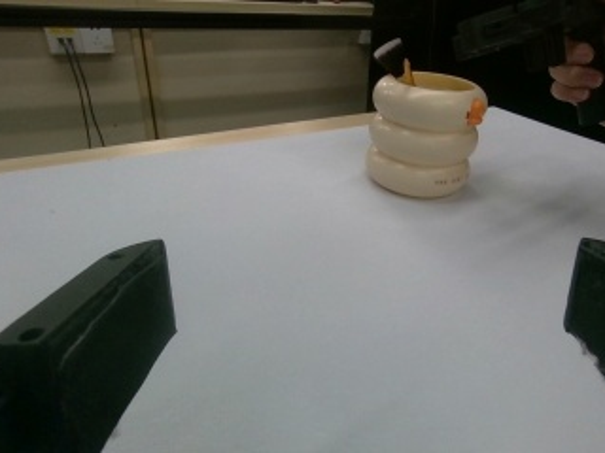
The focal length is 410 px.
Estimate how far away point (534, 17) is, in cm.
29.4
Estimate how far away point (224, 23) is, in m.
1.117
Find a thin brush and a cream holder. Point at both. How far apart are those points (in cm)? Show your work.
Thin brush: pixel (390, 55), depth ≈ 35.7 cm
Cream holder: pixel (422, 131), depth ≈ 35.2 cm
Difference across the image ≈ 7.3 cm
Depth difference = 35.7 - 35.2 = 0.5 cm
Distance = sqrt(difference across the image^2 + depth difference^2) = sqrt(7.3^2 + 0.5^2) = 7.3 cm
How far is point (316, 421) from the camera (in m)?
0.187
